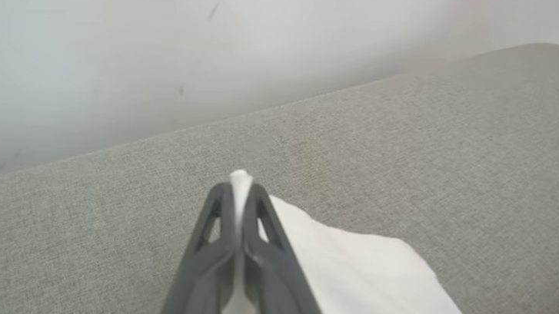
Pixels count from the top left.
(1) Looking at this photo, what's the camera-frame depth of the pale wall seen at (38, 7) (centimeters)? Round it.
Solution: 27
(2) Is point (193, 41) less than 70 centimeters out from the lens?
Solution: yes
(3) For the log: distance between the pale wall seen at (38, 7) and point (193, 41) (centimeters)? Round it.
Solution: 15
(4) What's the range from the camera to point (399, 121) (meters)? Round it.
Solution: 0.34
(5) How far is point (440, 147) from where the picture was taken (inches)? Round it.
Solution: 13
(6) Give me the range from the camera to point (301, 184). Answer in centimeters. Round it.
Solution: 25
